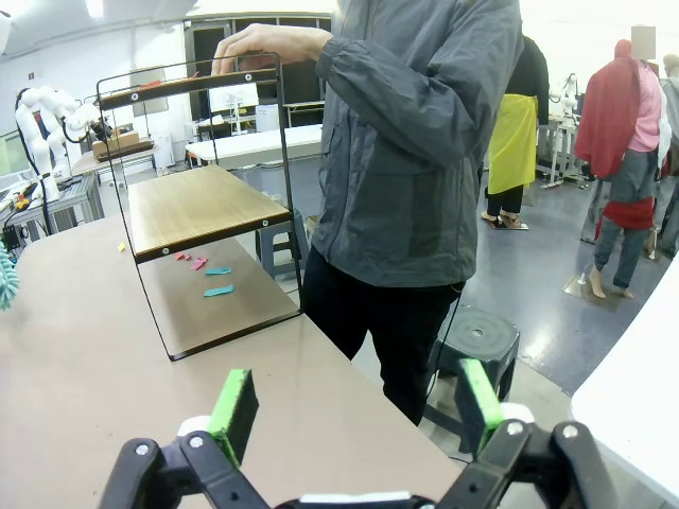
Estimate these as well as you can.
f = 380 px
> does the spot at (242,108) exceed 200cm in distance from the camera
yes
> dist the spot at (599,151) to the spot at (242,108), in centimetres? Reply in plain English.
Between the spot at (599,151) and the spot at (242,108), the distance is 513cm.
> Distance of the spot at (554,168) from the lens, in centimetres? Reply in plain English.
The picture puts the spot at (554,168) at a depth of 399cm.
> Which is the closer of the two, the spot at (312,136) or the spot at (533,376)? Reply in plain English.
Between the spot at (533,376) and the spot at (312,136), the nearer to the camera turns out to be the spot at (533,376).
> The spot at (577,259) and the spot at (599,151): which is further from the camera? Reply in plain English.
From the camera's viewpoint, the farther of the spot at (577,259) and the spot at (599,151) is the spot at (577,259).
> distance camera the spot at (472,111)
Use centimetres. Reply in plain English.
The distance from the camera to the spot at (472,111) comes out to 45cm.
